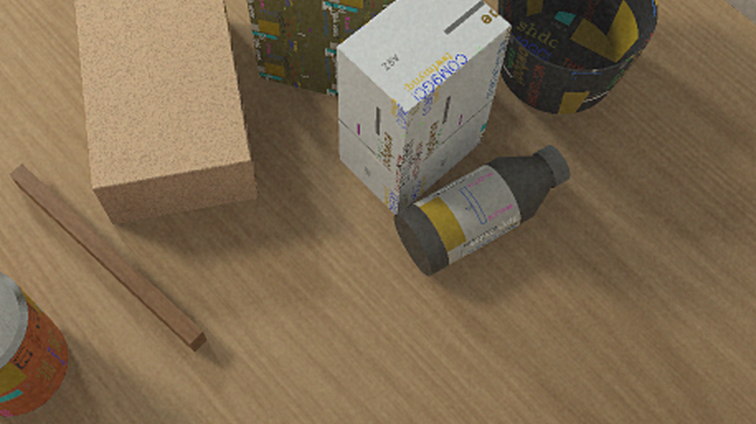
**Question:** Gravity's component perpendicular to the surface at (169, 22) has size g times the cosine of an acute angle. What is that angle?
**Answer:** Roughly 0 degrees

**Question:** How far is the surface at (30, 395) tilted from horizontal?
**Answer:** Roughly 90 degrees

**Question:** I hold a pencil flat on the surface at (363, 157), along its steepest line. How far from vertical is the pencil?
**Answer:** Roughly 0 degrees

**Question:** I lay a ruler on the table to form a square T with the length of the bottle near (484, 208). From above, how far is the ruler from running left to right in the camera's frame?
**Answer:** Roughly 56 degrees

